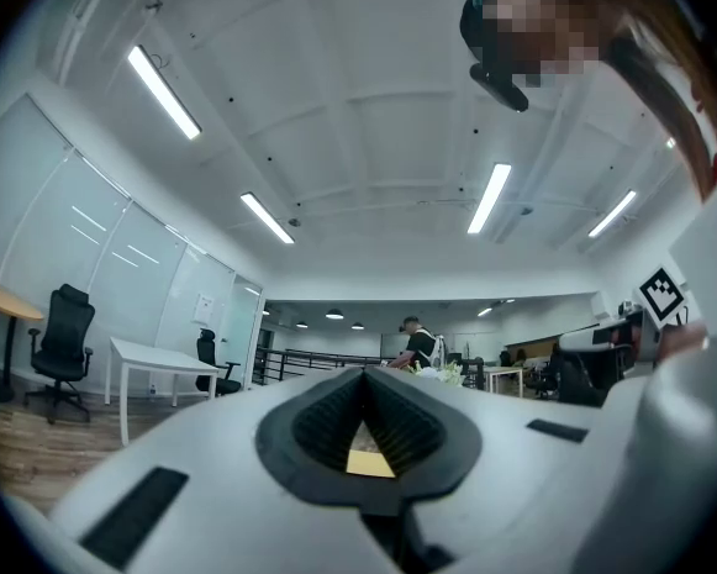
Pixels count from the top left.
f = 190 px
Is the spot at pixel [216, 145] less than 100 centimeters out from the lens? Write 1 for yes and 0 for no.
0
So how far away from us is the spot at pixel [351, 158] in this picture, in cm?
about 233.6 centimeters
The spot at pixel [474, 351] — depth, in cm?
about 495.7 centimeters
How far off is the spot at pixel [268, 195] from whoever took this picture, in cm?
about 274.7 centimeters
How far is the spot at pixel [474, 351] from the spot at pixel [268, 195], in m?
about 6.497 meters
